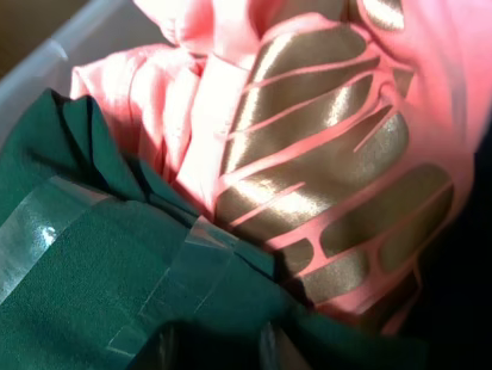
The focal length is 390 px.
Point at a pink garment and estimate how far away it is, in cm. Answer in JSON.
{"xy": [337, 184], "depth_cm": 9.6}
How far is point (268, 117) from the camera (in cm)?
10.1
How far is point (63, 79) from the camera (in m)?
0.125
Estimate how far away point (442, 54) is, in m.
0.098
